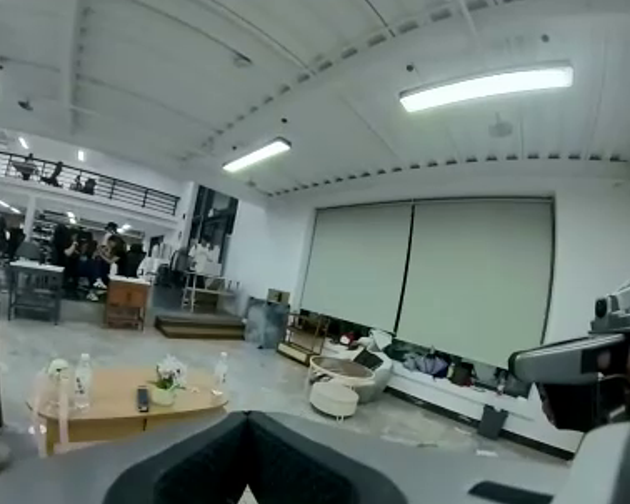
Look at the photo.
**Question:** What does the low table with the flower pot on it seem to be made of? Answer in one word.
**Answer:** Wood

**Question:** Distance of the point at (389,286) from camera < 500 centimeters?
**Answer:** yep

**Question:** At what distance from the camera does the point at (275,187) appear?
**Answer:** 478 centimeters

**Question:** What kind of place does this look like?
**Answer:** A large indoor workspace or studio

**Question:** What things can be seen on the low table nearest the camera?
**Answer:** There are clear bottles, a potted plant with white flowers and a small dark object on it.

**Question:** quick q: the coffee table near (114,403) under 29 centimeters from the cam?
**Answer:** nope

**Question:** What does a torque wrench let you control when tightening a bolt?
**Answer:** How much turning force is applied

